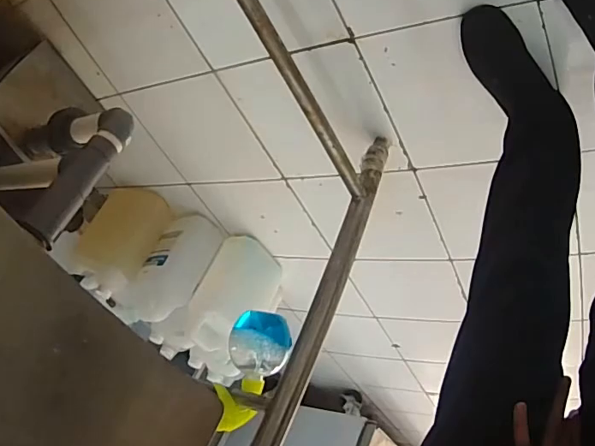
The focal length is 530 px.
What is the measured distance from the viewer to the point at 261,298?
1385 millimetres

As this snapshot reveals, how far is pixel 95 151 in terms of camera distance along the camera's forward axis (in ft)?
2.479

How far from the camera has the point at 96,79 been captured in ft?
3.548

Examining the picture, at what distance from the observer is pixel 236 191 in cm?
126.1

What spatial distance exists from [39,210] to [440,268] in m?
1.039

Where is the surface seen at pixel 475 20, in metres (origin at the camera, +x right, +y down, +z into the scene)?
(0.260, -0.276, 0.677)

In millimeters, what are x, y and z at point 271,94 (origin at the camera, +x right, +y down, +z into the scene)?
(-47, -239, 963)

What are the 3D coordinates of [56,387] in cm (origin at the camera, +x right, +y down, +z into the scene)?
(-22.6, 17.0, 45.8)

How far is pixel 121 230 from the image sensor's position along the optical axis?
137.5cm

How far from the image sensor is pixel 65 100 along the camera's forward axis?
3.705ft

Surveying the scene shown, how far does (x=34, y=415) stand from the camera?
436 millimetres

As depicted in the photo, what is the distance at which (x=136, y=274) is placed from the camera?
4.343 ft

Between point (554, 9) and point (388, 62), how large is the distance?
0.917 feet

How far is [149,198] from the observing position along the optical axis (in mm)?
1415
